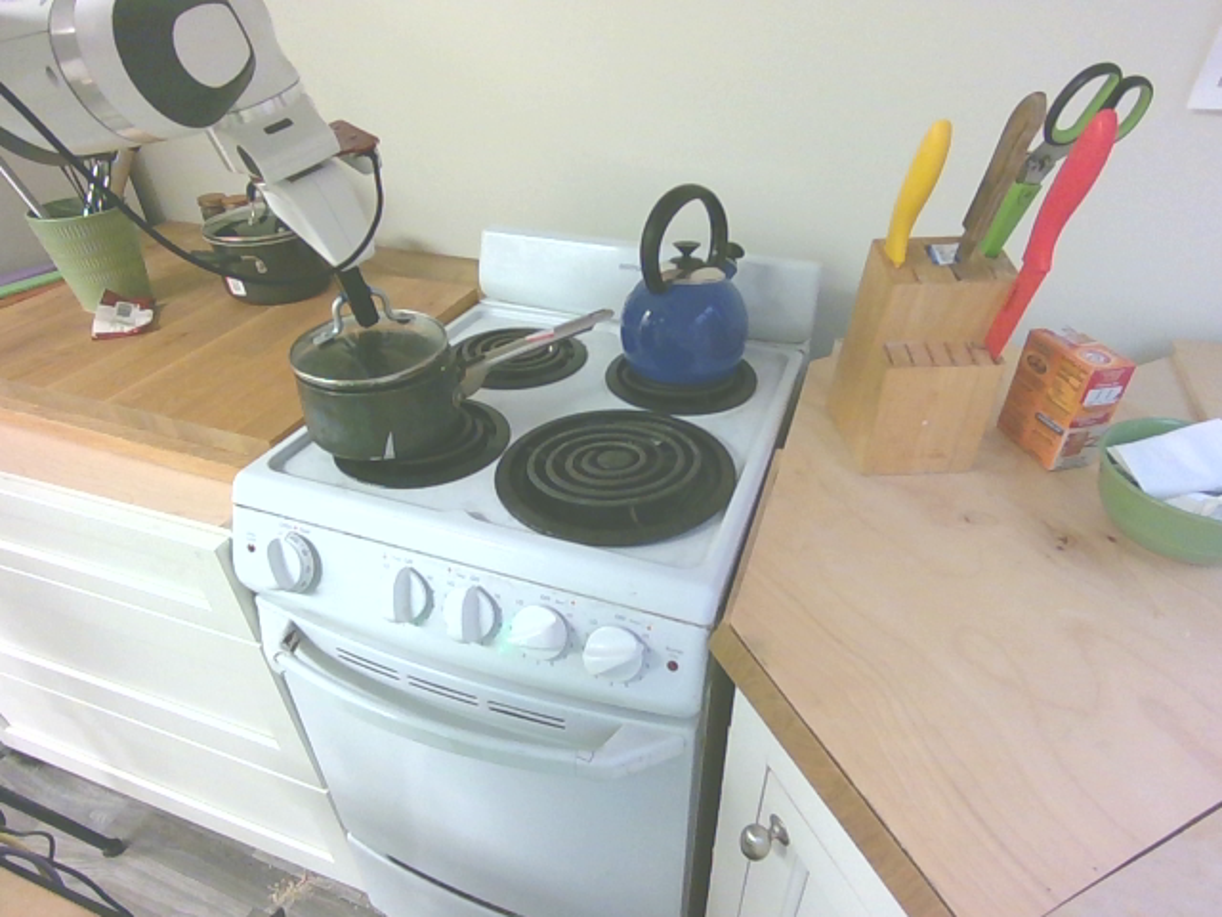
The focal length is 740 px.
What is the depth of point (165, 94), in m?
0.466
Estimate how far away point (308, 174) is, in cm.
56.7
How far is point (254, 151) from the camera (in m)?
0.552
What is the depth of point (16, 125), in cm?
48.9
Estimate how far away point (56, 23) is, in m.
0.452
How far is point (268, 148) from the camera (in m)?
0.551
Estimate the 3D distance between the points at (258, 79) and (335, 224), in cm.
11.4
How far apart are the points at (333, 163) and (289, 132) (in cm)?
3.6
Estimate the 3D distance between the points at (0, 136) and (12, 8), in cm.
8.0
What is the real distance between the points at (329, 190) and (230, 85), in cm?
9.4
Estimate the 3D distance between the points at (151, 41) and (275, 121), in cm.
11.9
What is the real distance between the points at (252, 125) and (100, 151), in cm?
10.5
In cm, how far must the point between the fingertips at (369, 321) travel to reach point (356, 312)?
2.5
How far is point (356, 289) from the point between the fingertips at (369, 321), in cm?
4.5
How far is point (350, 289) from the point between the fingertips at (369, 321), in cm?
4.8
